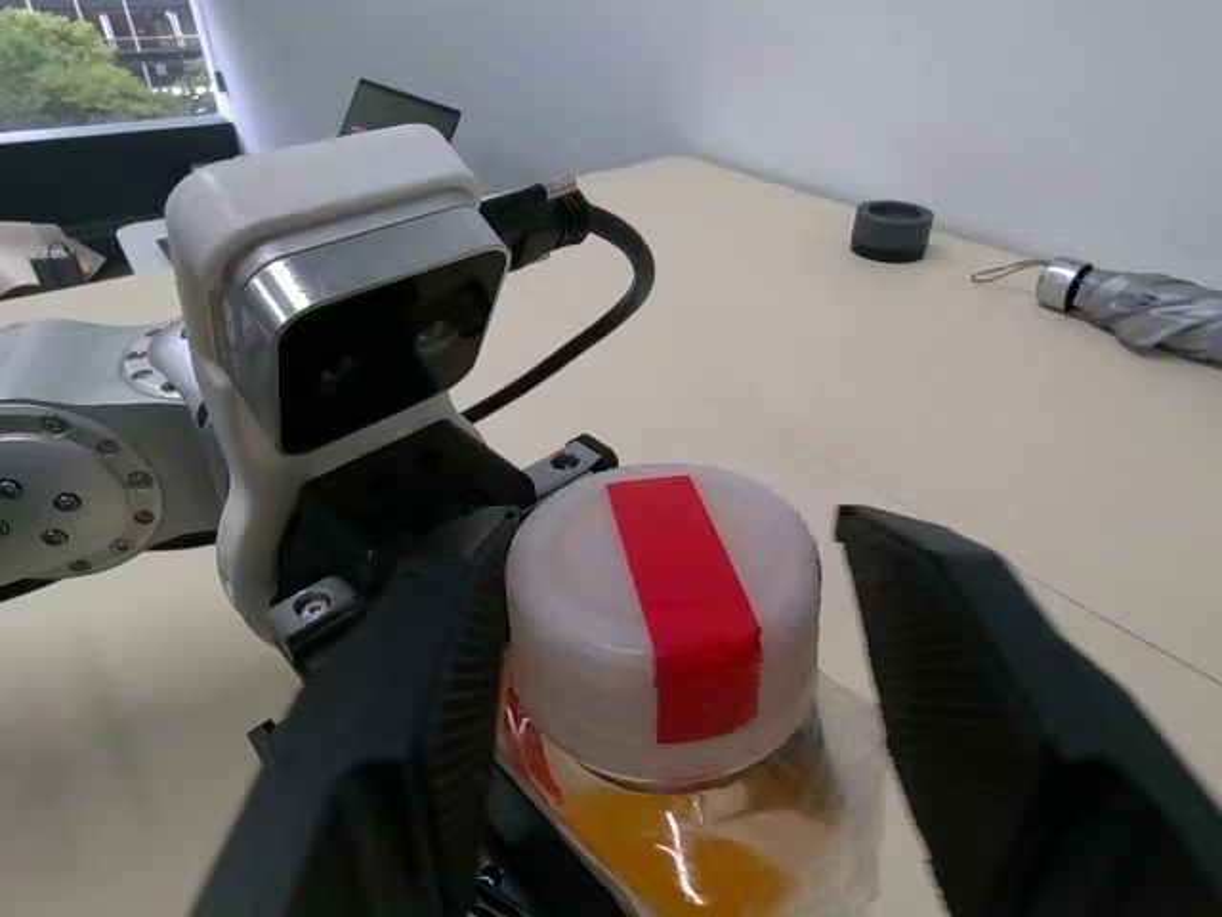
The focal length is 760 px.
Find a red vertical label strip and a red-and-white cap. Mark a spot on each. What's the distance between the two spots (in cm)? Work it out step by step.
Red vertical label strip: at (701, 621), depth ≈ 8.5 cm
Red-and-white cap: at (663, 581), depth ≈ 9.0 cm
Difference across the image ≈ 0.5 cm
Depth difference = 9.0 − 8.5 = 0.5 cm
Straight-line distance = √(difference across the image² + depth difference²) = √(0.5² + 0.5²) = 0.7 cm
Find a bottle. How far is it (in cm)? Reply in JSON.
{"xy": [663, 726], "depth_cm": 8.6}
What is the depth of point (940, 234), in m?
0.68
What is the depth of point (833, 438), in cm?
42.0
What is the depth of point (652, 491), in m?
0.10
